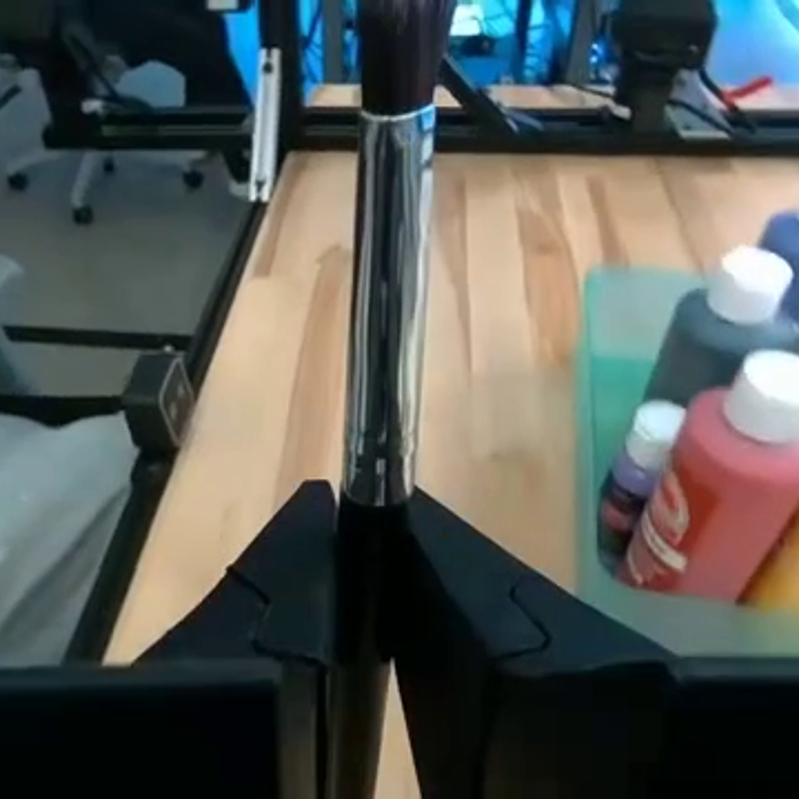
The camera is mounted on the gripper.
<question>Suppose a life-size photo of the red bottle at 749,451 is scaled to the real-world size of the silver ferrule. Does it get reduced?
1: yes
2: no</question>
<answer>1</answer>
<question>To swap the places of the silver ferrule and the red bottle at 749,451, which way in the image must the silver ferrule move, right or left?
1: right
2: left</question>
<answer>1</answer>
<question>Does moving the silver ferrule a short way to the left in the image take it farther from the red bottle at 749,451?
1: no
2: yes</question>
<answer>2</answer>
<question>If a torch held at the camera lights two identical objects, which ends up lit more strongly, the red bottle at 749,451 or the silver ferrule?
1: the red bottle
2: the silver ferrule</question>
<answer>2</answer>
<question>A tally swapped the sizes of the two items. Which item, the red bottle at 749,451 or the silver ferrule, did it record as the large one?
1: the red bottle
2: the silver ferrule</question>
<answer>2</answer>
